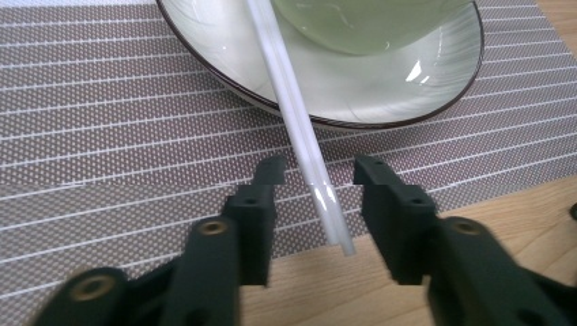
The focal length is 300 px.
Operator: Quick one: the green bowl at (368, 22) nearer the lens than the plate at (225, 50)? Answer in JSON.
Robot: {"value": true}
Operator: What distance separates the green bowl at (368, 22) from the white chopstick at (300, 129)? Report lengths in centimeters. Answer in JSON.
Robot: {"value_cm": 6.9}
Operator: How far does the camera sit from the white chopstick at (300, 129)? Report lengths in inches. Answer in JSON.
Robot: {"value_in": 3.6}
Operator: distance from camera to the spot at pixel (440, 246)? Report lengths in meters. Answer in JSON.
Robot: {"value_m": 0.069}
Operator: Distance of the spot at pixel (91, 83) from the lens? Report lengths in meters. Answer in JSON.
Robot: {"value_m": 0.142}
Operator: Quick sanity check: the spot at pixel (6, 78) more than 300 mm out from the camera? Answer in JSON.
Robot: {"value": false}
